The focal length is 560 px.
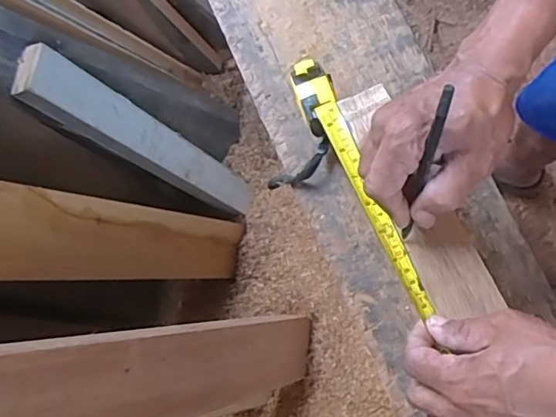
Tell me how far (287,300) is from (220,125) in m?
0.376

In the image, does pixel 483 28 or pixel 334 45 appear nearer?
pixel 483 28

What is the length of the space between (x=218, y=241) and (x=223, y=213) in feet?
0.227

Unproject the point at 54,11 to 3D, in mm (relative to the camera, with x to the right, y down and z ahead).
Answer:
(-320, -282, 822)

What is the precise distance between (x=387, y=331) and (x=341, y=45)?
0.994ft

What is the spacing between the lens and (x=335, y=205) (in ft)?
1.850

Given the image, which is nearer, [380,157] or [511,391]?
[511,391]

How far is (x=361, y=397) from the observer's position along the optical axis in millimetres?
888

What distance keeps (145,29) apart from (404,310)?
0.739 m

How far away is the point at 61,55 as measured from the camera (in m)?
0.770

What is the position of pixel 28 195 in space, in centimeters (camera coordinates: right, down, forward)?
(-27.4, -1.5, 63.4)

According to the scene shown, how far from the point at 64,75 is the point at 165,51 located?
1.066 ft

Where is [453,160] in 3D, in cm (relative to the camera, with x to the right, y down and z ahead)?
(12.2, -3.4, 38.4)

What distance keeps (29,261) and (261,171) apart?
55.0 cm

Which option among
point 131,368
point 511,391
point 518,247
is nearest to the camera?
point 511,391

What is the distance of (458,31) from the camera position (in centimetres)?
121.0

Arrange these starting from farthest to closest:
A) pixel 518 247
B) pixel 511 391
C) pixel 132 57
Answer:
pixel 132 57
pixel 518 247
pixel 511 391

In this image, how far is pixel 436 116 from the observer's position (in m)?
0.360

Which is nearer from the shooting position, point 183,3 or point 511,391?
point 511,391

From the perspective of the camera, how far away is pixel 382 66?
1.939 feet

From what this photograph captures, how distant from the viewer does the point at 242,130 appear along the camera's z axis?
1.162 meters

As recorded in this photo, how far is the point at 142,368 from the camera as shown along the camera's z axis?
0.607 metres

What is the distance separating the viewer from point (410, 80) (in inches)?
22.93
